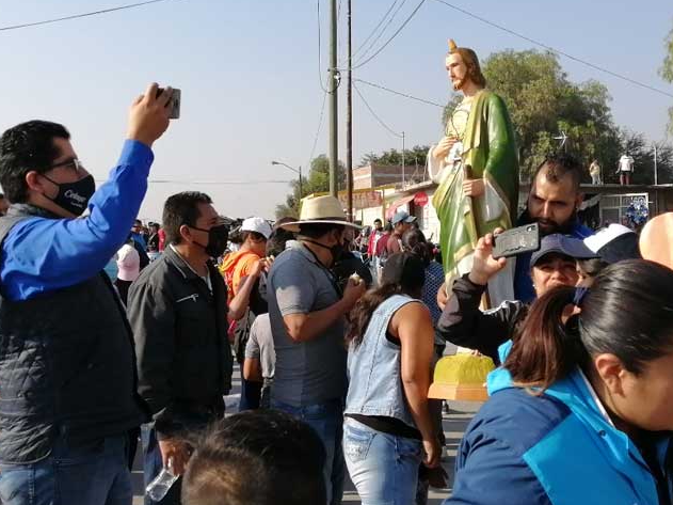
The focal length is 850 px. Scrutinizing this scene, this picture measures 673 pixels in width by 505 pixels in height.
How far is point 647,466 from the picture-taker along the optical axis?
1.64m

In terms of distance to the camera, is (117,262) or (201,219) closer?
(201,219)

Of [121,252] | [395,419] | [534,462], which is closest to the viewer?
[534,462]

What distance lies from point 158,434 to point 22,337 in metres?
1.22

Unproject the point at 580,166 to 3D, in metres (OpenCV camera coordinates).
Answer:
(1.03, -0.36, 3.55)

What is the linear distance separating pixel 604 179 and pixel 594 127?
3679 mm

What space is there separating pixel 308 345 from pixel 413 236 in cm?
474

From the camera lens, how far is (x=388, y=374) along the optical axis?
3.64 m

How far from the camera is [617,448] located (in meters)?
1.53

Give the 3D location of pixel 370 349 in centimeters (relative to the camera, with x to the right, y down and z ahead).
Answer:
(15, 42, 373)

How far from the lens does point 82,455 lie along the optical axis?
9.00 ft

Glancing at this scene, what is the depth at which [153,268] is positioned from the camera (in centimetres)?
399

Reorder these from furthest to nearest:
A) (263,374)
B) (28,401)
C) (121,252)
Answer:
(121,252) → (263,374) → (28,401)

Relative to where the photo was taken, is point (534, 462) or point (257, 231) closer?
point (534, 462)

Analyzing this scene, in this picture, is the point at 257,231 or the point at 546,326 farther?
the point at 257,231

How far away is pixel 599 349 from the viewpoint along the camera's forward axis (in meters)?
1.65

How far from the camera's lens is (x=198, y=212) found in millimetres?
4151

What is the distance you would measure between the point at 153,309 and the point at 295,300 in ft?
2.12

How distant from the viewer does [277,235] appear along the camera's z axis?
704cm

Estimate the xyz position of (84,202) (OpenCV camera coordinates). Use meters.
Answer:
(-0.87, -0.17, 2.96)

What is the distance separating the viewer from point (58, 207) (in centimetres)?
288

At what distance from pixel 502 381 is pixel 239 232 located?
26.8 feet

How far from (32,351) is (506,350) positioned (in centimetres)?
150
